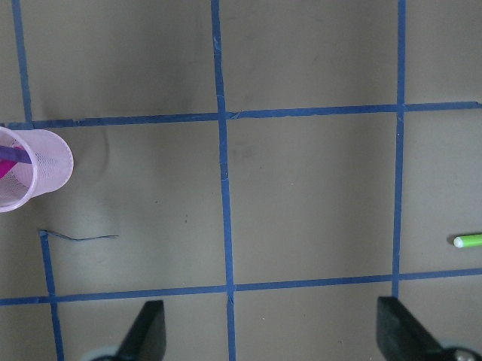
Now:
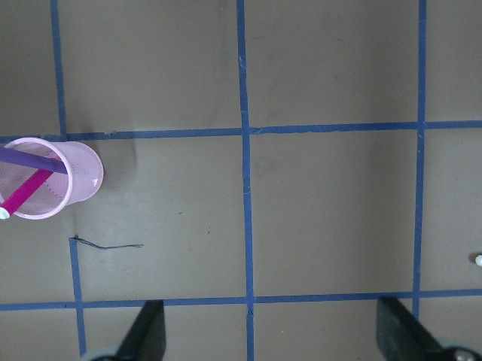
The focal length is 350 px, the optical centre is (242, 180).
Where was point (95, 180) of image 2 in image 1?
[64, 169]
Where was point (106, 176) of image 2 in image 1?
[76, 165]
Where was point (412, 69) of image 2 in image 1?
[391, 50]
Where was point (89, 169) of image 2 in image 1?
[57, 158]
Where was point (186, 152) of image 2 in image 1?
[160, 138]
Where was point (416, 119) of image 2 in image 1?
[395, 102]
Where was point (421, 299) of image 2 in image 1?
[401, 282]
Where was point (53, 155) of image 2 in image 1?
[17, 144]
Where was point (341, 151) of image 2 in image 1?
[320, 135]
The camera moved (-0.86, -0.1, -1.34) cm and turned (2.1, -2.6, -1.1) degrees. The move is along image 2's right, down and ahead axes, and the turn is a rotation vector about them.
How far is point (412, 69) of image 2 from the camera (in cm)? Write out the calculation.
Match in image 1: (391, 50)
Lens distortion: small
Corrected for the turn = (391, 50) rotated by (-2.1, 2.6, 1.1) degrees = (410, 65)
Parallax in y = 65 - 69 = -4 px, too small to triangulate
Depth ≈ 46.6 cm
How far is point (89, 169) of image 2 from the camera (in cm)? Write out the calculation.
Match in image 1: (57, 158)
Lens distortion: small
Corrected for the turn = (57, 158) rotated by (-2.1, 2.6, 1.1) degrees = (77, 168)
Parallax in x = 77 - 89 = -12 px
Pixels from centre = 77 - 242 = -165 px
Depth = (focal length · move right - pixels from centre · move ahead) / parallax = (350 · (-0.86) - (-165) · (-1.34)) / (-12) = (-301 - 221.1) / (-12) = -522.1 / (-12) = 43.5 cm
